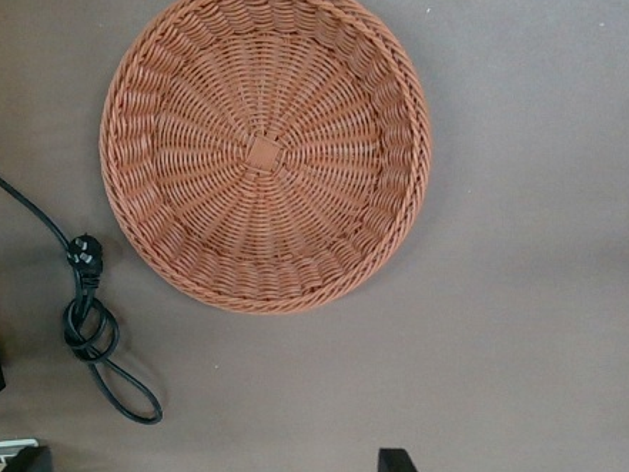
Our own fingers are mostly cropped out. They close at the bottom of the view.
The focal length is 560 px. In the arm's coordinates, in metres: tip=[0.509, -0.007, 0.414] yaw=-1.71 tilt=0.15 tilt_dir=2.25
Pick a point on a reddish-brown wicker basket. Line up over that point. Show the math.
Reddish-brown wicker basket: at (266, 146)
Where the gripper would land: (286, 224)
Gap right in the image ≈ -0.019 m
Gap up in the image ≈ 0.075 m
Image right, in the arm's axes = (cos(yaw), sin(yaw)) = (cos(-1.71), sin(-1.71)) = (-0.139, -0.990)
Image up, in the arm's axes = (-sin(yaw), cos(yaw)) = (0.990, -0.139)
Move = gap right · image right + gap up · image up = -0.019 · (-0.139, -0.990) + 0.075 · (0.990, -0.139) = (0.077, 0.008) m
New position = tip + move = (0.509, -0.007) + (0.077, 0.008) = (0.586, 0.001) m
Length of the move = √(0.077² + 0.008²) = 0.077 m
Lined up before the move (within 0.02 m)? 0.077 ≥ 0.02, so no
